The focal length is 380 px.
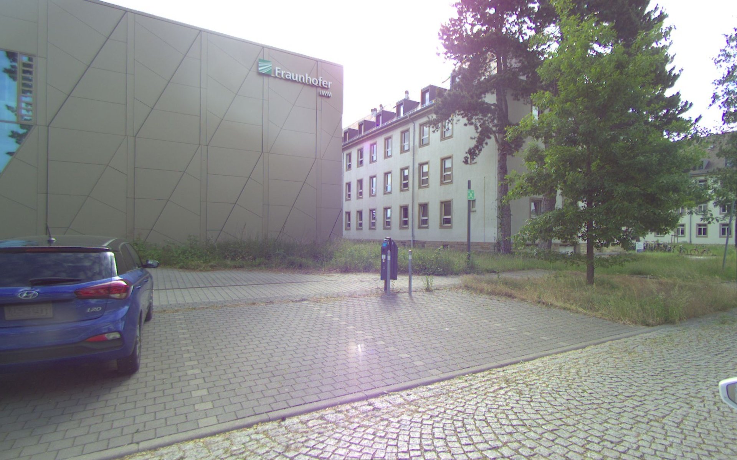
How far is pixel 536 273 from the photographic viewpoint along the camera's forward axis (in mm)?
12943

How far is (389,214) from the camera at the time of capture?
3770cm

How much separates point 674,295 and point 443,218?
28.3m

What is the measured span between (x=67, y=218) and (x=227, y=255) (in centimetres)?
629

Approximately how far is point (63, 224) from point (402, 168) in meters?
27.2

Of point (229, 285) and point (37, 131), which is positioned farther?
point (37, 131)

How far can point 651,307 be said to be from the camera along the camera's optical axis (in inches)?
306

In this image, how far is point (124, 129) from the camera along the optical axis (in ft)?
50.2

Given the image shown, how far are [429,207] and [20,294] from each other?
30084 millimetres

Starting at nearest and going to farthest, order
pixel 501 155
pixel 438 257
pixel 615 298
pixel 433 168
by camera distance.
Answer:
pixel 615 298 < pixel 438 257 < pixel 501 155 < pixel 433 168

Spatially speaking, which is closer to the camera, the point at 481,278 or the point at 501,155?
the point at 481,278

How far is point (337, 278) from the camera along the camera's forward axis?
11530 mm

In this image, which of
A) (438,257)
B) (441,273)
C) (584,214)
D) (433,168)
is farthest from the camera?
(433,168)

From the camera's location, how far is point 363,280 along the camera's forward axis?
1134 centimetres

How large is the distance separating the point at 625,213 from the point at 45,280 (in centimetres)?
1129

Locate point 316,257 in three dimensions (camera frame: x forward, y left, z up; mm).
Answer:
(15016, 2162, -928)

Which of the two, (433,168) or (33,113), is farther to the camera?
(433,168)

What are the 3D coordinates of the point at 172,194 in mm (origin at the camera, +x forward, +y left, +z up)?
(16204, 8503, 1598)

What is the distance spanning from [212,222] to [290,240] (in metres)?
4.23

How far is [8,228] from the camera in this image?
1357 cm

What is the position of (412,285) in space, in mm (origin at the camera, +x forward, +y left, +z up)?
(10732, -1178, -1424)

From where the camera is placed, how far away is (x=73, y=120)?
14520mm

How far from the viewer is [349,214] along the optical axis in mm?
45313
